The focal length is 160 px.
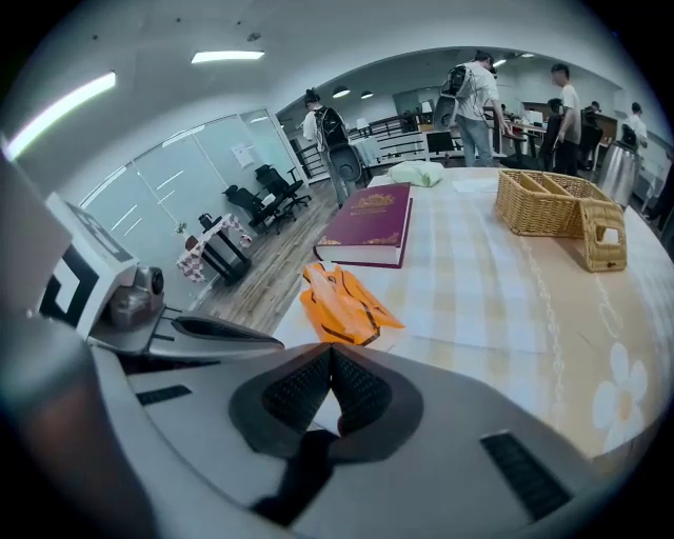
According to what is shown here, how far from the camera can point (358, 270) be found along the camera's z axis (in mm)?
298

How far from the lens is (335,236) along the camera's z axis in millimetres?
314

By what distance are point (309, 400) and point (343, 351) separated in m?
0.04

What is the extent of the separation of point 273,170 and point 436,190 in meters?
3.52

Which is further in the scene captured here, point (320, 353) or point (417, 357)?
point (417, 357)

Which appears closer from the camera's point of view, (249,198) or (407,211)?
(407,211)

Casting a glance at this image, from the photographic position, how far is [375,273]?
27.8 cm

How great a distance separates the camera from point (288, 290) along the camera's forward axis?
60.00 inches

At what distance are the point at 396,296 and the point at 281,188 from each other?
3.30 meters

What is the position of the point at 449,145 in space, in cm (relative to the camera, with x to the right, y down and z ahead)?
(219.8, -233.7, 223.6)

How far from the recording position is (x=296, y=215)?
2.89 m

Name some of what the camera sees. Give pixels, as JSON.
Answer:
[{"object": "wicker basket", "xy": [558, 216]}]

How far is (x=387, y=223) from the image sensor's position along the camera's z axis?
280 mm

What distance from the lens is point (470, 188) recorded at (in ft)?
1.16

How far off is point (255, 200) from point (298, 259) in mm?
1680

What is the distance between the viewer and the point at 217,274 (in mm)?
2352

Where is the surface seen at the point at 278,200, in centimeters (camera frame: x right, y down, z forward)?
(-98.5, -115.5, 257.4)

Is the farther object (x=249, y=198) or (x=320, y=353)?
(x=249, y=198)
